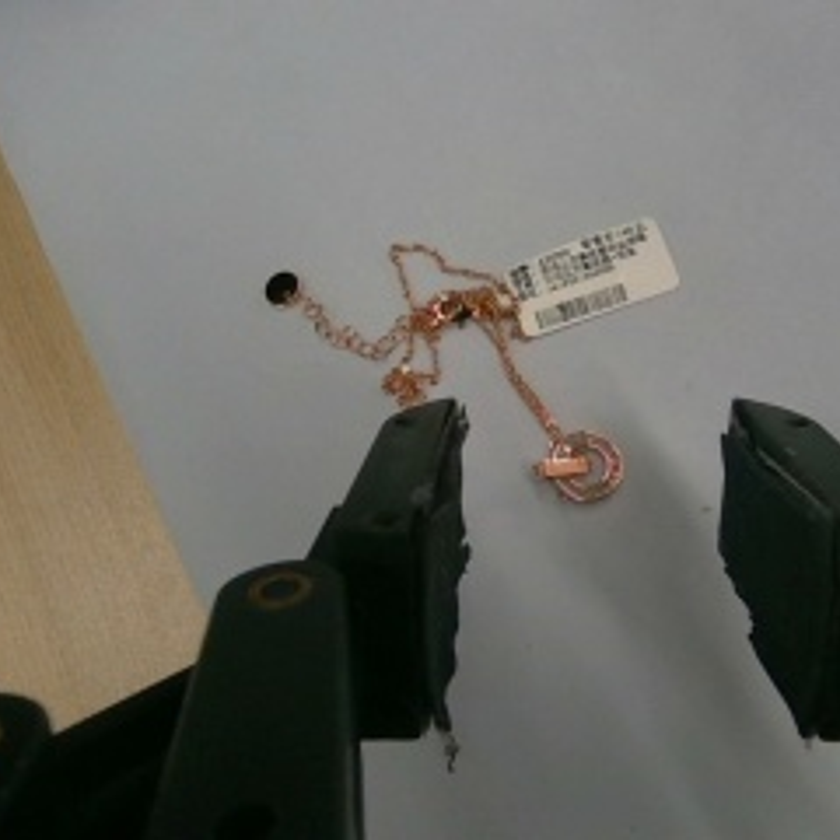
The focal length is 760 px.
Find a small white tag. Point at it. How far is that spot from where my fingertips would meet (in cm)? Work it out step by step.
Where the fingertips would meet: pixel (590, 478), depth ≈ 11.2 cm
Small white tag: pixel (610, 271), depth ≈ 14.2 cm
Forward = object depth - fingertip depth = 14.2 - 11.2 = 3.0 cm
Right of the fingertips ≈ 0.6 cm
Down from the fingertips ≈ -3.6 cm
Total distance = √(forward² + right² + down²) = √(3.0² + 0.6² + (-3.6)²) = 4.7 cm
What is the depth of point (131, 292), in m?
0.150
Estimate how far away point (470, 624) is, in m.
0.132
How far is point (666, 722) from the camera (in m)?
0.126
